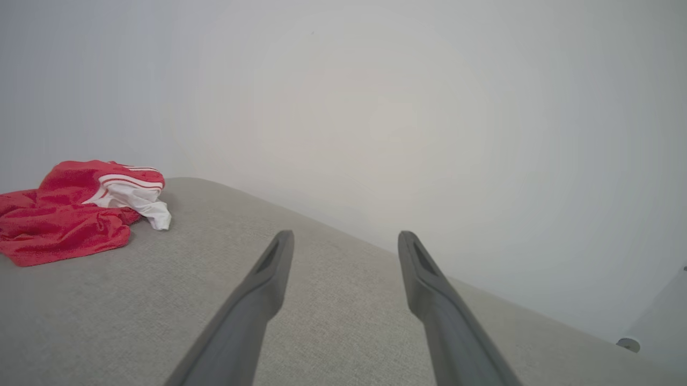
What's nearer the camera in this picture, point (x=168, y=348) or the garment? Point (x=168, y=348) is the nearer one.
